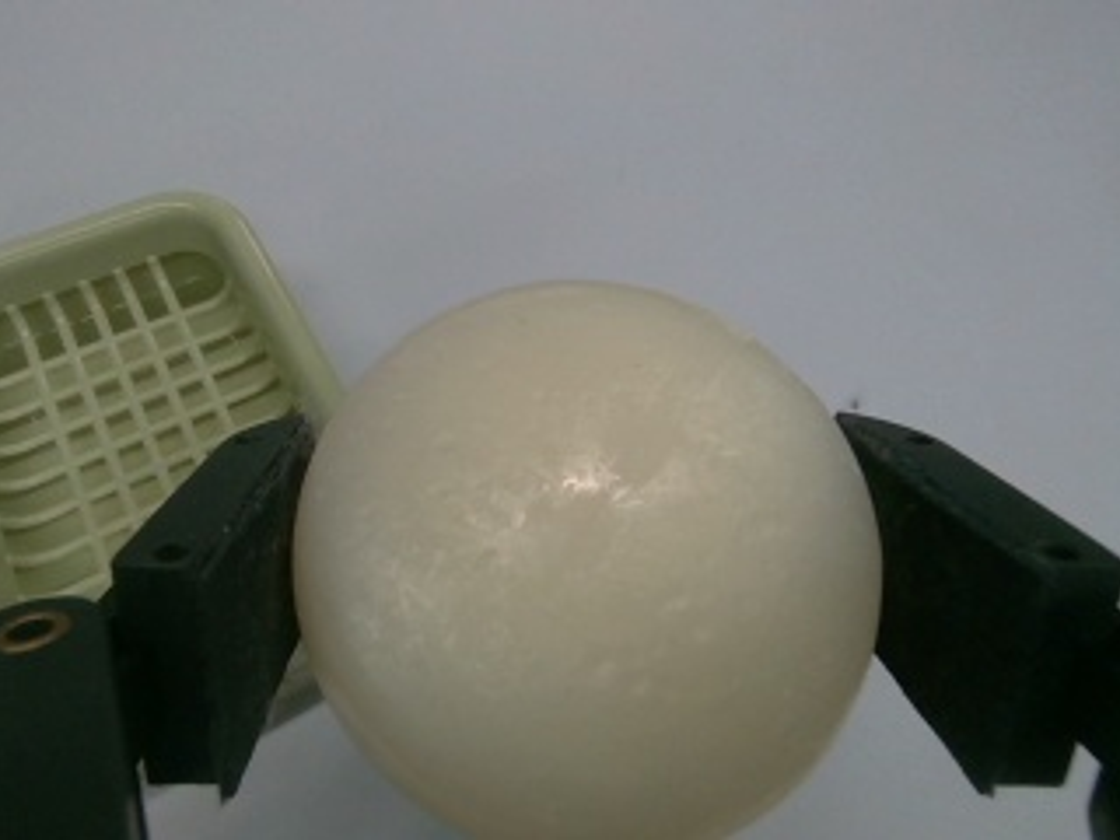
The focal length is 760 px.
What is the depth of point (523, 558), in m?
0.072
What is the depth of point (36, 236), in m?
0.182
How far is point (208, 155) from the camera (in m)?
0.246
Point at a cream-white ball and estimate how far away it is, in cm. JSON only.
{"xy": [589, 554], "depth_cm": 7.2}
